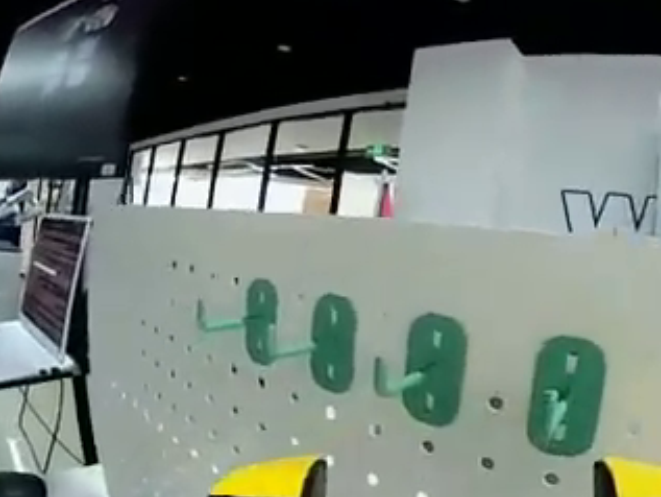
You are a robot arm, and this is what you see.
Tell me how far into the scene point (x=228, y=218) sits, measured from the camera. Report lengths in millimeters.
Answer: Roughly 257 mm.
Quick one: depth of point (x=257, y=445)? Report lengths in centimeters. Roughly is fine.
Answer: Roughly 23 cm.
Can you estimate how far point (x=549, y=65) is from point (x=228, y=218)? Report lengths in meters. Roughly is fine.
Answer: Roughly 2.85 m.
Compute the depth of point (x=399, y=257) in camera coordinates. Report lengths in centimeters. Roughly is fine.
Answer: Roughly 18 cm.
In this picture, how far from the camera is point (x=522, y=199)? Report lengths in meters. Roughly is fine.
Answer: Roughly 2.48 m.
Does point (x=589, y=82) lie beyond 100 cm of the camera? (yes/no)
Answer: Yes.
